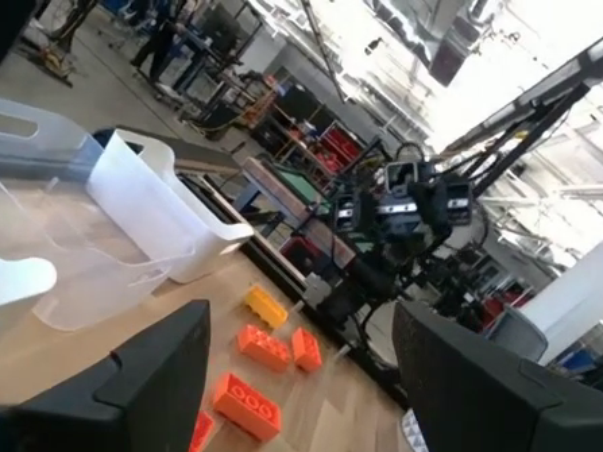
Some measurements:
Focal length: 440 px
- In the frame, are the jaws right or left of the orange three-stud block at <259, 344>?
- Right
- The orange-yellow block at <247, 409> left or right of gripper?
- Left
